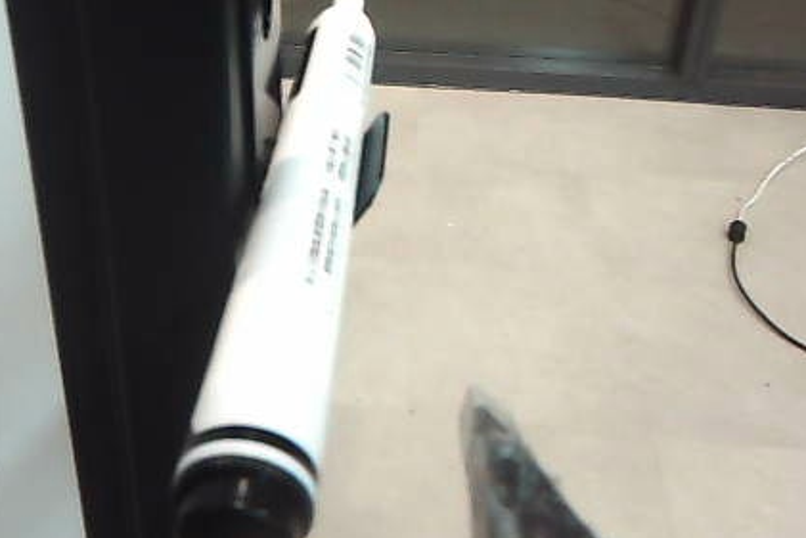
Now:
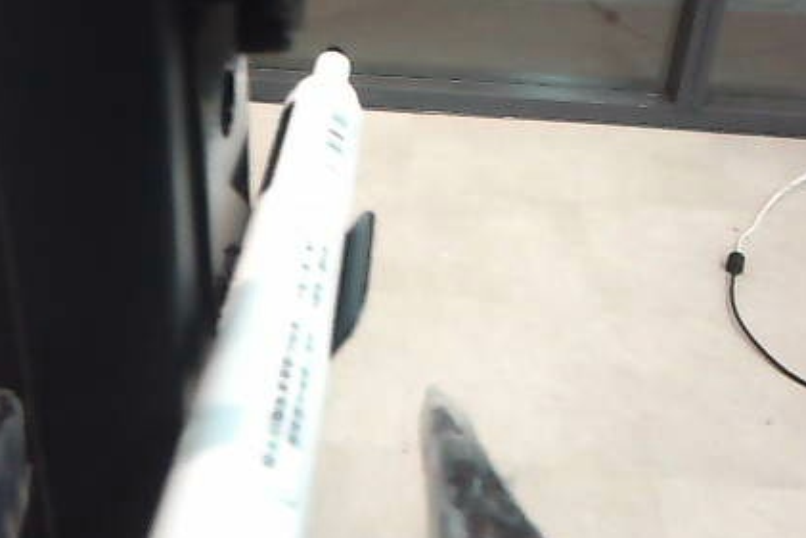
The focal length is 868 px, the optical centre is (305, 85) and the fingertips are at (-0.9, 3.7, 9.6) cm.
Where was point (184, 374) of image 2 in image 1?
[234, 241]
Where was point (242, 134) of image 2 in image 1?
[276, 47]
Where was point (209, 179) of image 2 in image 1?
[254, 77]
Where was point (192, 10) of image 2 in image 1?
out of view
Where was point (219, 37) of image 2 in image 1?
out of view
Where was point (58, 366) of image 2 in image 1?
[133, 236]
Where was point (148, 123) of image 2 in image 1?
[208, 19]
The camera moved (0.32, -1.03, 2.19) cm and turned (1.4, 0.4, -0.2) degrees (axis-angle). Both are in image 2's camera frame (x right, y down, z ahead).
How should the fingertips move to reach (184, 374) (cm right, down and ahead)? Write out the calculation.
Match in image 1: (234, 241)
Lens distortion: small
With the camera's turn undone = (234, 241) rotated by (-1.4, -0.4, 0.2) degrees = (227, 263)
Disparity in y = 263 - 374 = -111 px
Pixels from centre = 263 - 85 = 178 px
Depth = (focal length * move down - pixels from centre * move ahead) / disparity = (868 * (-1.03) - 178 * 2.19) / (-111) = (-894.04 - 389.82) / (-111) = -1283.86 / (-111) = 11.6 cm
Right of the camera = (x - centre x) * depth / focal length = (184 - 305) * 11.6 / 868 = -1.6 cm
Down from the camera = (y - centre y) * depth / focal length = (374 - 85) * 11.6 / 868 = 3.9 cm
From the fingertips = (right, down, depth) - fingertips = (-1.6, 3.9, 11.6) - (-0.9, 3.7, 9.6) = (-0.7, 0.2, 2.0) cm
Would the fingertips close on that exact spot? no
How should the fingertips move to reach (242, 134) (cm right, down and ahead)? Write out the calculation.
Match in image 1: (276, 47)
Lens distortion: small
With the camera's turn undone = (276, 47) rotated by (-1.4, -0.4, 0.2) degrees = (270, 68)
Disparity in y = 68 - 134 = -66 px
Pixels from centre = 68 - 85 = -17 px
Depth = (focal length * move down - pixels from centre * move ahead) / disparity = (868 * (-1.03) - (-17) * 2.19) / (-66) = (-894.04 - (-37.23)) / (-66) = -856.81 / (-66) = 13.0 cm
Right of the camera = (x - centre x) * depth / focal length = (242 - 305) * 13.0 / 868 = -0.9 cm
Down from the camera = (y - centre y) * depth / focal length = (134 - 85) * 13.0 / 868 = 0.7 cm
From the fingertips = (right, down, depth) - fingertips = (-0.9, 0.7, 13.0) - (-0.9, 3.7, 9.6) = (0.0, -3.0, 3.4) cm
Would the fingertips close on that exact spot? no
